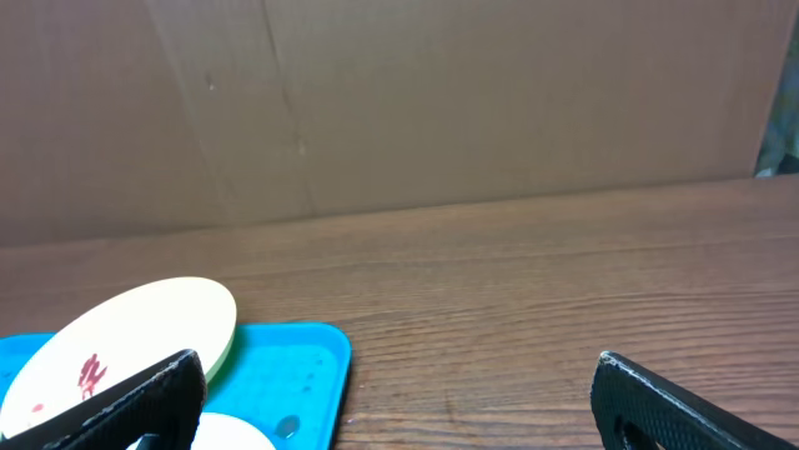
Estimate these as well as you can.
remaining TCP advance to the yellow-green plate at (x=139, y=326) - 258 millimeters
the yellow-green plate at (x=139, y=326) left or right of hand - left
